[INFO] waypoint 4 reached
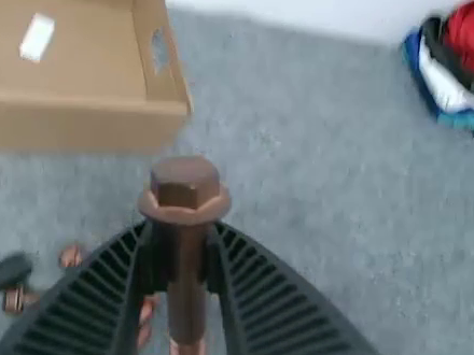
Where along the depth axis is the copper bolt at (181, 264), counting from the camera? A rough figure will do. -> The depth is 12 cm.
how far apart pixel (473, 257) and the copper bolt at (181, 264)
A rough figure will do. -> About 50 cm apart.
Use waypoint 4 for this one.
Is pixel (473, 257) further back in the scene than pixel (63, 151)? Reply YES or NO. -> YES
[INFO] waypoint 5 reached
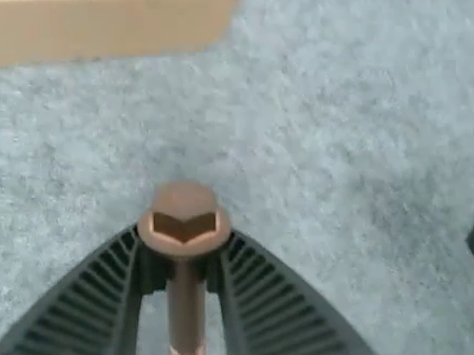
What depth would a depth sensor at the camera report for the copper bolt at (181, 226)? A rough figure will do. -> 12 cm.
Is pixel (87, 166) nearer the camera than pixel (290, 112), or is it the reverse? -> That would be pixel (87, 166).
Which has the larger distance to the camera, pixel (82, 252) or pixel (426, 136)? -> Pixel (426, 136) is further away.
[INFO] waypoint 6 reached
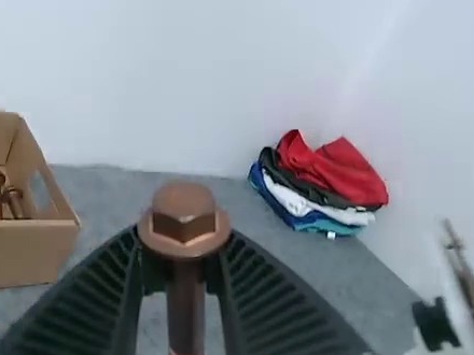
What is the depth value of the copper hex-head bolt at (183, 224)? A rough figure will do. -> Roughly 11 cm from the viewpoint.
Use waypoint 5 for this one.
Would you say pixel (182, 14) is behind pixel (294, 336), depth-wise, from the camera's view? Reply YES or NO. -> YES
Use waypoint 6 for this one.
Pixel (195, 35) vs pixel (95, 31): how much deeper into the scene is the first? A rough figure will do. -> Roughly 8 cm farther from the camera.
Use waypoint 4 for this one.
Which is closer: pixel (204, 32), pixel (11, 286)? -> That's pixel (11, 286).
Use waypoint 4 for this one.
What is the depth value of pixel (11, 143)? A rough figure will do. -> I'd estimate 34 cm.
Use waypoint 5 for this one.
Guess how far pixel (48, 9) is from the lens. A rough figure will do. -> 29 cm, roughly.
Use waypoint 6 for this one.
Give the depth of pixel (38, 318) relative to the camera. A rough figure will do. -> It's roughly 9 cm from the lens.
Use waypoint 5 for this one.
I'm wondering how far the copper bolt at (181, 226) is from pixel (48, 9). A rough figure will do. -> Roughly 23 cm in a straight line.
